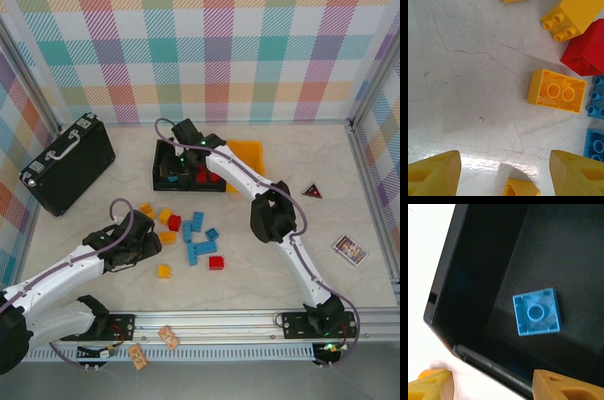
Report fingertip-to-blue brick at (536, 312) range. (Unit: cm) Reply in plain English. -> Looks like 6.8 cm.
